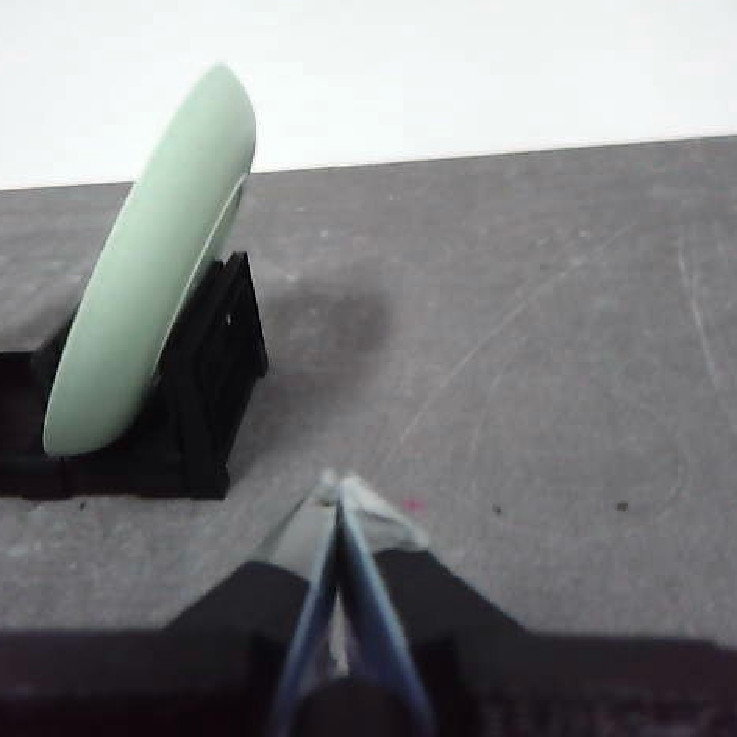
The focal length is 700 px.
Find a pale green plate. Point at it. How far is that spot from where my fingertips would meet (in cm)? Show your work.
Where the fingertips would meet: pixel (339, 495), depth ≈ 13.4 cm
Pale green plate: pixel (177, 214), depth ≈ 25.6 cm
Forward = object depth - fingertip depth = 25.6 - 13.4 = 12.2 cm
Right of the fingertips ≈ -5.9 cm
Down from the fingertips ≈ -7.9 cm
Distance = √(forward² + right² + down²) = √(12.2² + (-5.9)² + (-7.9)²) = 15.7 cm
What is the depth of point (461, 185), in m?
0.675
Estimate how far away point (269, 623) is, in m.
0.080
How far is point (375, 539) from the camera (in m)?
0.103
